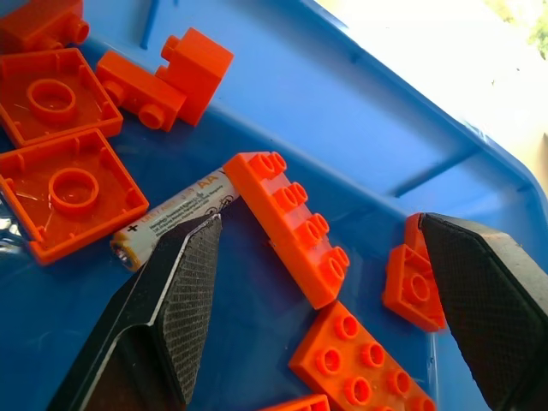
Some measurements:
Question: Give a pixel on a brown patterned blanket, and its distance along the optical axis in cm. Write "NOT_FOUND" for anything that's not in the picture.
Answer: NOT_FOUND

Question: Locate a long orange brick with one point. Write "NOT_FOUND" for anything that's not in the picture.
Answer: (291, 226)

